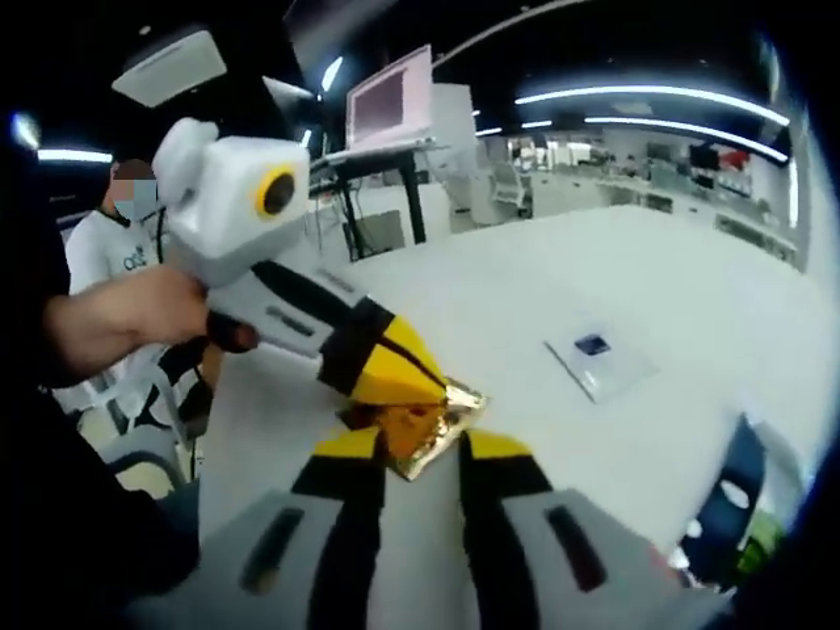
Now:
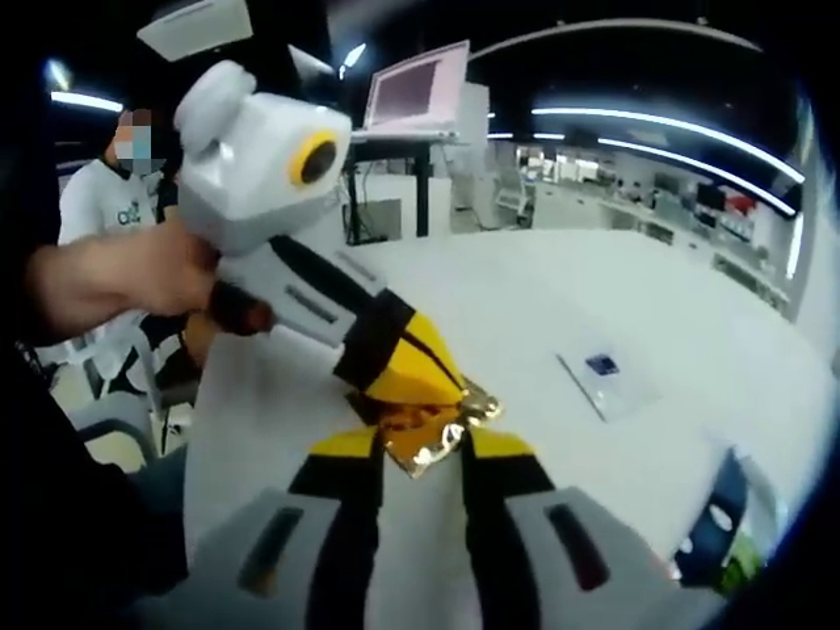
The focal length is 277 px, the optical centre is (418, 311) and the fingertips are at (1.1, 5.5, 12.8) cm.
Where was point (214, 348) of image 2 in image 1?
[223, 369]
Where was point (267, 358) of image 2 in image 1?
[270, 374]
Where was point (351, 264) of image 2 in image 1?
[330, 279]
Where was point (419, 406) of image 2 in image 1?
[405, 407]
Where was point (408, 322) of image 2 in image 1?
[387, 327]
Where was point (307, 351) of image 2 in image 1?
[292, 363]
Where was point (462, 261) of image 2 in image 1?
[453, 263]
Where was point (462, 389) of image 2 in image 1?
[445, 386]
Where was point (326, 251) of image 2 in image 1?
[306, 270]
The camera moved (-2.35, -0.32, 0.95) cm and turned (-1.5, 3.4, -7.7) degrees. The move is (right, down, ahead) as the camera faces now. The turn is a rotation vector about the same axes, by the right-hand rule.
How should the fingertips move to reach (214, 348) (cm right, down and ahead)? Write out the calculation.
Same point in image 1: (223, 369)
Lens distortion: too large to triangulate
Depth by eye: about 17.9 cm
Right of the camera: about -16.6 cm
Down from the camera: about 3.0 cm
From the fingertips = (right, down, depth) - fingertips = (-16.6, 3.0, 17.9) - (1.1, 5.5, 12.8) = (-17.7, -2.5, 5.1) cm
Between the fingers? no
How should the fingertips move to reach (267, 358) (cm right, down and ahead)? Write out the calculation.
Same point in image 1: (270, 374)
Lens distortion: too large to triangulate
Depth by eye: about 17.4 cm
Right of the camera: about -10.8 cm
Down from the camera: about 3.4 cm
From the fingertips = (right, down, depth) - fingertips = (-10.8, 3.4, 17.4) - (1.1, 5.5, 12.8) = (-11.9, -2.1, 4.6) cm
Between the fingers? no
